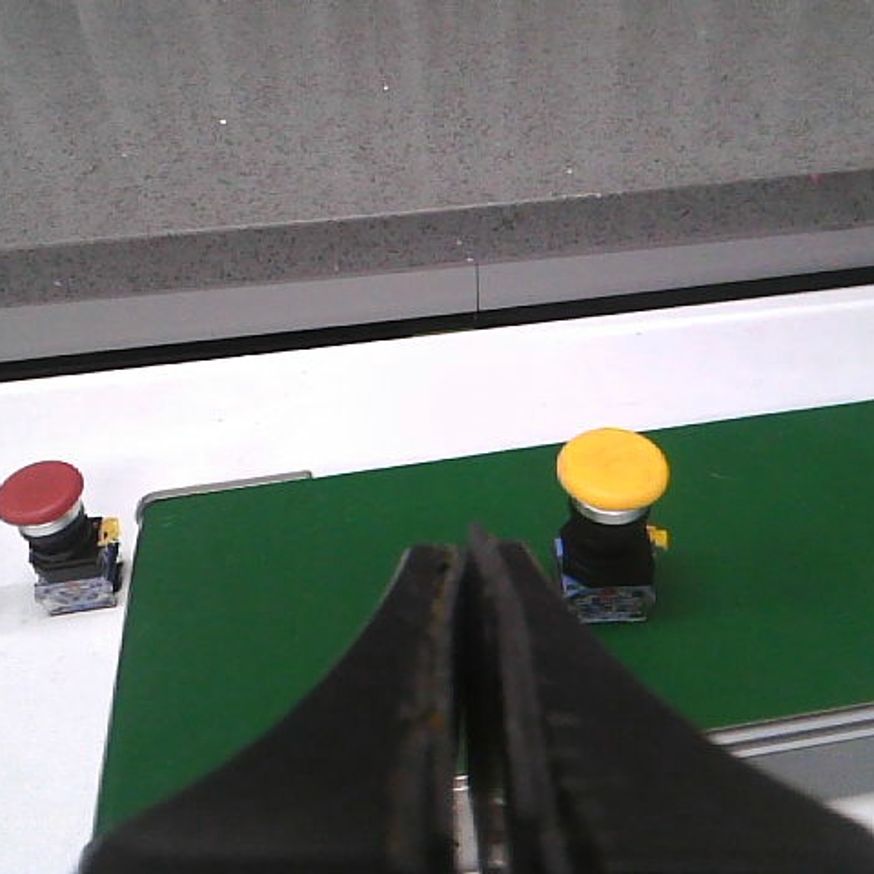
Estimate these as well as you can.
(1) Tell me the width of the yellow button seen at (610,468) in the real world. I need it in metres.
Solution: 0.040 metres or so.
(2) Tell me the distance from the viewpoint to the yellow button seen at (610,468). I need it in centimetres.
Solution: Close to 32.2 centimetres.
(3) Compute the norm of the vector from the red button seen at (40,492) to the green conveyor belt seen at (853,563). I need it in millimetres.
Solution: It comes to 352 millimetres.
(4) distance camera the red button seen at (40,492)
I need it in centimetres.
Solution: Maybe 40.6 centimetres.
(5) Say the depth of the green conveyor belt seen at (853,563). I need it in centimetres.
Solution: I'd estimate 36.4 centimetres.
